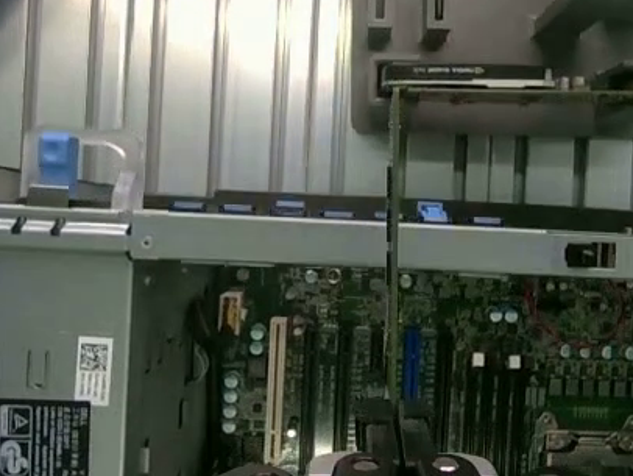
I want to know how far pixel x=342, y=415 is from the camera. (Unit: inches) Leave out the unit.
14.9
What's the depth to pixel x=61, y=138 in inches? Leave out the unit.
9.5
What depth does the camera see pixel x=315, y=156 at in inches? Leave out the unit.
15.6
Give me the depth of pixel x=237, y=289. (Unit: inches) Leave out the unit.
14.9
Does pixel x=615, y=22 fall at a range of less than 33 inches from the camera? Answer yes or no.
Yes.
